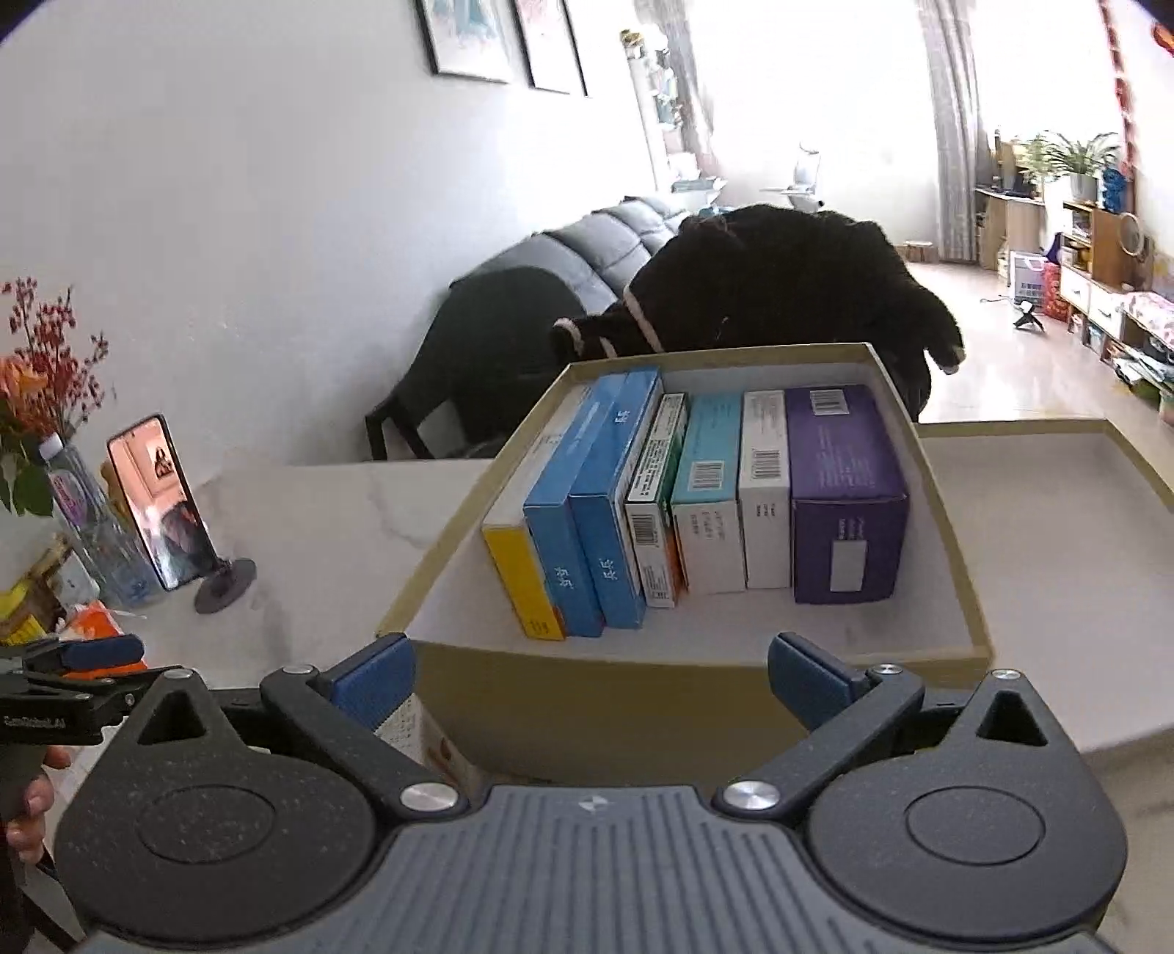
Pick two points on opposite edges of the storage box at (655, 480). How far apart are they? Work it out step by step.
Real size: about 13.9 cm
Edge pixels: (652, 606), (658, 408)
Size in the image = sqrt((658 - 652)^2 + (606 - 408)^2) = 198 px
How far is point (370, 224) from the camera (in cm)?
105.9
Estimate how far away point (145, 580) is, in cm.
50.3
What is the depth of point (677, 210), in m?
2.804
